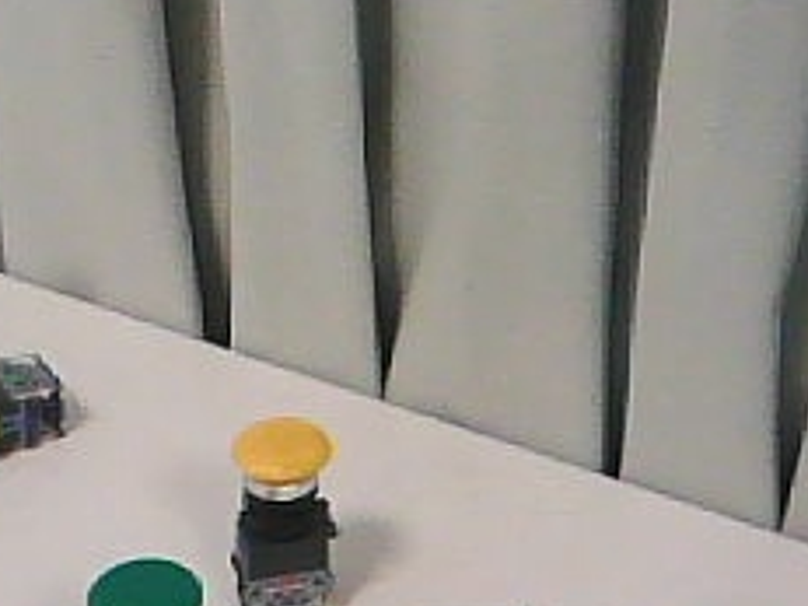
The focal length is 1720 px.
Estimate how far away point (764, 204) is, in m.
0.67
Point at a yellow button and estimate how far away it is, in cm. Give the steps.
Position in the image: (278, 453)
Edges: (236, 451), (330, 451)
Apparent span = 330 - 236 = 94 px
Actual span ≈ 3.6 cm
Distance = focal length · actual span / apparent span = 1720 · 3.6 / 94 = 65.9 cm
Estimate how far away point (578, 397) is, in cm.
77.8
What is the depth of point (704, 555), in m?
0.74
